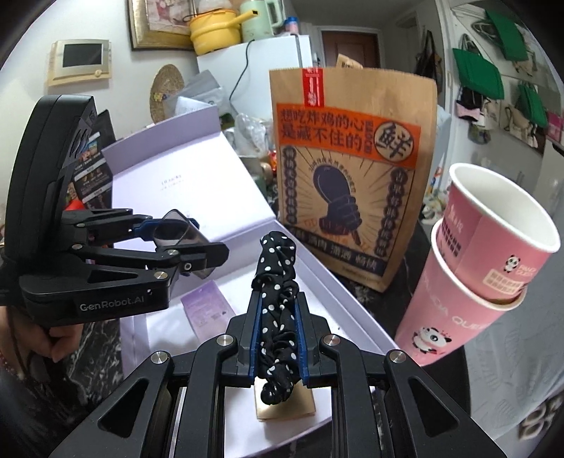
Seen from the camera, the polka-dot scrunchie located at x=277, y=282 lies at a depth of 11.6 cm.
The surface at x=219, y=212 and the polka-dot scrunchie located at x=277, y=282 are 18.2 cm apart.
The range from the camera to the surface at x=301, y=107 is 17.3 cm.
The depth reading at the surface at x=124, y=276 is 8.4 cm.
